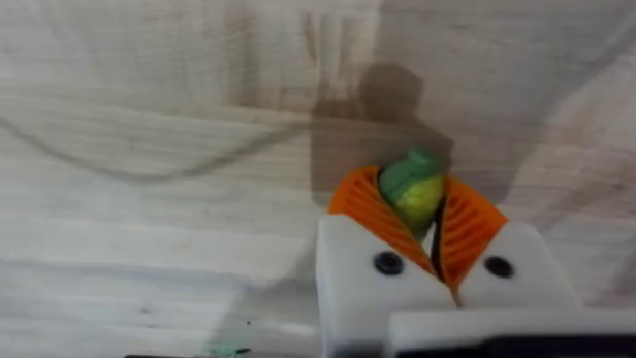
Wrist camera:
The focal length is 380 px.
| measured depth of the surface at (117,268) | 0.239m |
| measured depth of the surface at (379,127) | 0.183m |
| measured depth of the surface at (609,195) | 0.205m |
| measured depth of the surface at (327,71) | 0.168m |
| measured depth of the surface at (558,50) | 0.162m |
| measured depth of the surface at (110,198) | 0.207m |
